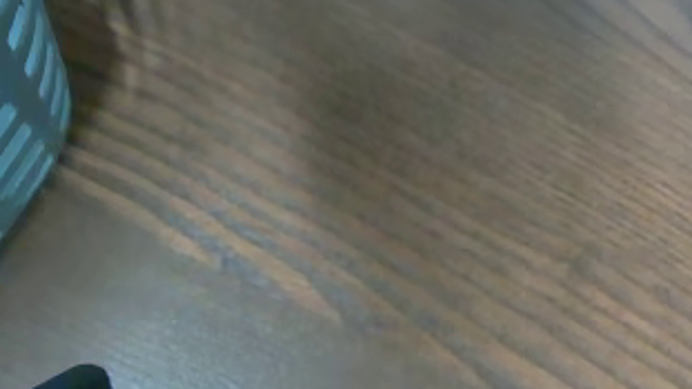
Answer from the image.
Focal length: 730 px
(1) Report the depth value at the surface at x=161, y=54.
Solution: 13.7 in.
(2) At what distance from the camera does the surface at x=34, y=247 appear?
Solution: Estimated at 12.8 in.
(3) please estimate depth for the surface at x=377, y=214
Solution: Maybe 13.5 in.
